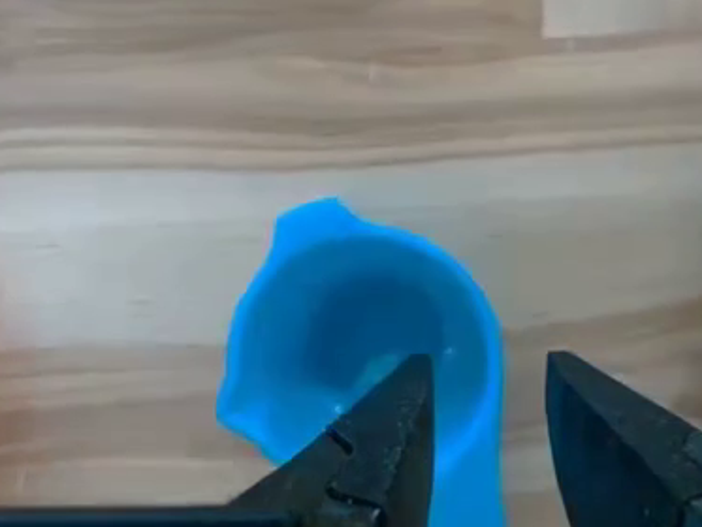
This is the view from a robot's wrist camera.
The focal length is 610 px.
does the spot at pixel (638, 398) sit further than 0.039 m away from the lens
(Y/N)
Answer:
Y.
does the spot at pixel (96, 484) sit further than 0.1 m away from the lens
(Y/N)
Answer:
Y.
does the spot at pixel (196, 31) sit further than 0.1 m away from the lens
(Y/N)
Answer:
Y.
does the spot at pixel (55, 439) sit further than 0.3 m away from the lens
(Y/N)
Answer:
N.
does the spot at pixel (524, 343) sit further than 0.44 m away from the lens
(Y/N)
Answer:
N.
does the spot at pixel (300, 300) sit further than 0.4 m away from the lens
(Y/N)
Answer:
N.
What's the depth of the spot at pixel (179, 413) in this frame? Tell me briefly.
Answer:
Roughly 0.19 m.
